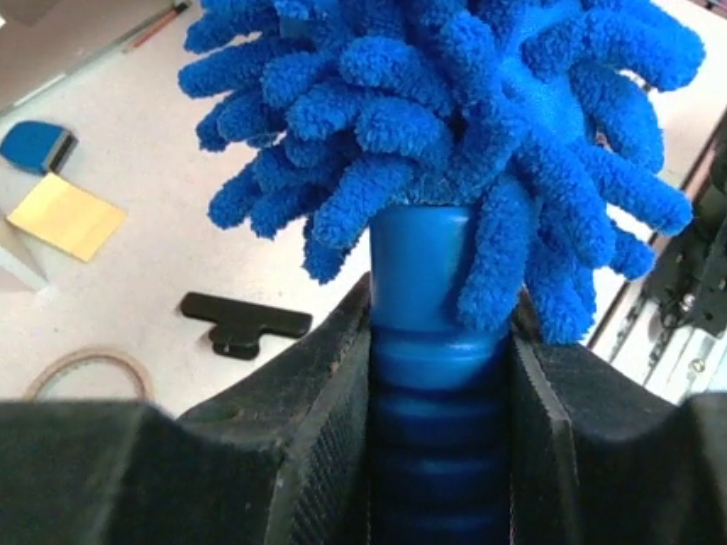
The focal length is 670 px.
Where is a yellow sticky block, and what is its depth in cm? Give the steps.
Location: (58, 214)
Edge pixels: (28, 196), (107, 238)
Size in the image = sqrt((107 - 28)**2 + (238 - 196)**2) = 89 px
Physical size ~ 7.5 cm
Distance = focal length * physical size / size in the image = 670 * 7.5 / 89 = 56.5 cm
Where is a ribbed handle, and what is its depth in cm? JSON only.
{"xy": [438, 413], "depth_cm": 10.5}
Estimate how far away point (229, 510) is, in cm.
4.8
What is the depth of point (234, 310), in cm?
51.2
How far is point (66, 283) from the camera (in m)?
0.52
